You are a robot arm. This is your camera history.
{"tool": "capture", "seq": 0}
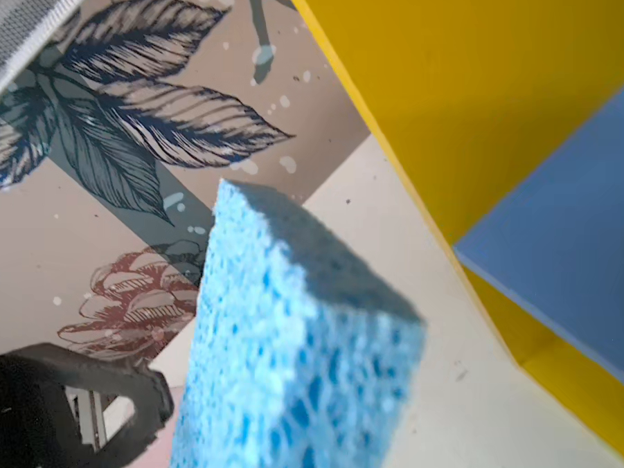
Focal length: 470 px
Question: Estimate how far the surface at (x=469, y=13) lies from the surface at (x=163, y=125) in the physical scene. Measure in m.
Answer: 0.407 m

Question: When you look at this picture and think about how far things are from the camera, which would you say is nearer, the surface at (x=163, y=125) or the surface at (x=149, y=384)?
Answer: the surface at (x=149, y=384)

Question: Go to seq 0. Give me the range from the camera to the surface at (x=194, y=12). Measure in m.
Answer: 0.501 m

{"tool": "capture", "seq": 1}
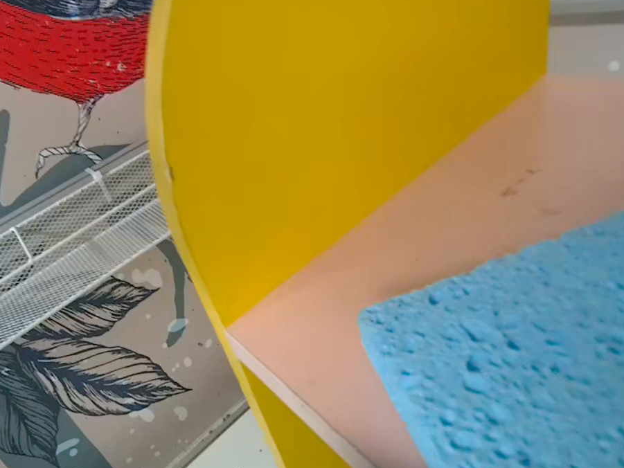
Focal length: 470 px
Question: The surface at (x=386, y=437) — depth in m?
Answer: 0.118 m

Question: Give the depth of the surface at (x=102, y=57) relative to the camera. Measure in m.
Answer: 0.462 m

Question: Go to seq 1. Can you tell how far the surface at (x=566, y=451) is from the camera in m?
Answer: 0.097 m

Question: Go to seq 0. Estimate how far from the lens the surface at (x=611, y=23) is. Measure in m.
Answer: 0.235 m

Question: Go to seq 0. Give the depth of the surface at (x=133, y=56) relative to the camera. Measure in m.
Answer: 0.487 m

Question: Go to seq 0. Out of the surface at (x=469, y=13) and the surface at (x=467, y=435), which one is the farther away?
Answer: the surface at (x=467, y=435)

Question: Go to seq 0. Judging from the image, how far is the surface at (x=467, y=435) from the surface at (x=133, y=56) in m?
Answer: 0.455 m

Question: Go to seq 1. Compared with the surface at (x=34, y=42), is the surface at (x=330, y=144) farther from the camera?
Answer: nope

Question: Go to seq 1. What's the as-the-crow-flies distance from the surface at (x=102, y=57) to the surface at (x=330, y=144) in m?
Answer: 0.391 m

